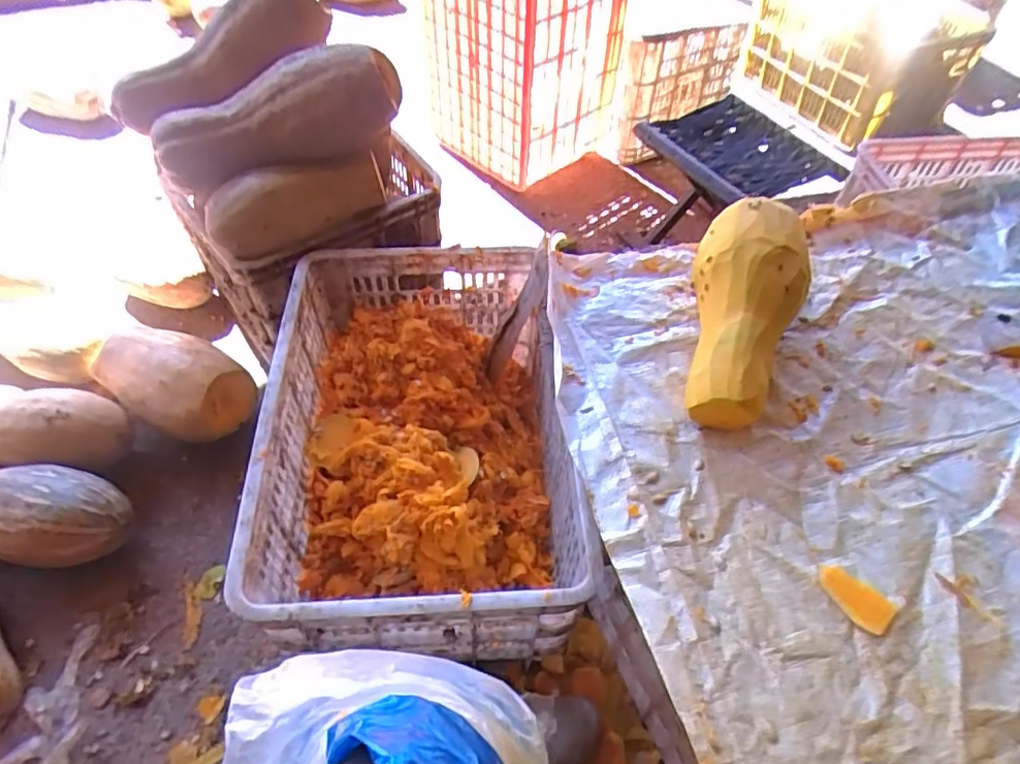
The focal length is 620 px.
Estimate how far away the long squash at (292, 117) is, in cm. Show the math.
Opposite edges: (153, 146), (401, 84)
Physical size ≈ 36.5 cm
Size in the image = √((401 - 153)² + (146 - 84)²) = 256 px
Distance from the camera = focal length × physical size / size in the image = 620 × 36.5 / 256 = 88.4 cm
